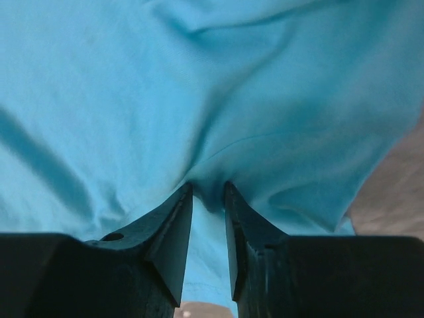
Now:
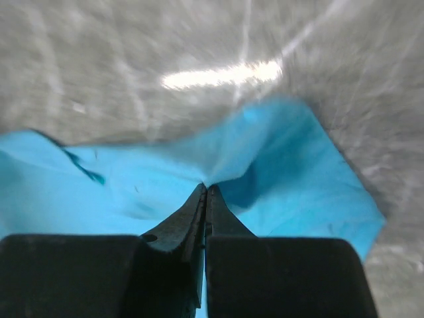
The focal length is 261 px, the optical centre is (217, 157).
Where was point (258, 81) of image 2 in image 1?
out of view
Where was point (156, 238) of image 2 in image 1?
on the gripper
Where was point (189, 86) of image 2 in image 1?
out of view
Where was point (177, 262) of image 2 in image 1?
on the gripper
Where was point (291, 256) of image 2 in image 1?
on the gripper
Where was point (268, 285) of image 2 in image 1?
on the gripper
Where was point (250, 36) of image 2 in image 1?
out of view
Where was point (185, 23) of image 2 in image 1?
out of view
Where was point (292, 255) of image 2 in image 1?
on the gripper
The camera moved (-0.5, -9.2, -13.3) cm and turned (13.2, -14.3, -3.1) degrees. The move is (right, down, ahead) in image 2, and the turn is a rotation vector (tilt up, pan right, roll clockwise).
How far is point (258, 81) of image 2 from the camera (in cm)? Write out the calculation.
Match in image 1: out of view, so can't triangulate
Depth by eye ≈ 20.8 cm
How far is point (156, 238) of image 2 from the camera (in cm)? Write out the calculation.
Match in image 1: it moves with the camera, so can't triangulate
Depth by eye ≈ 7.4 cm
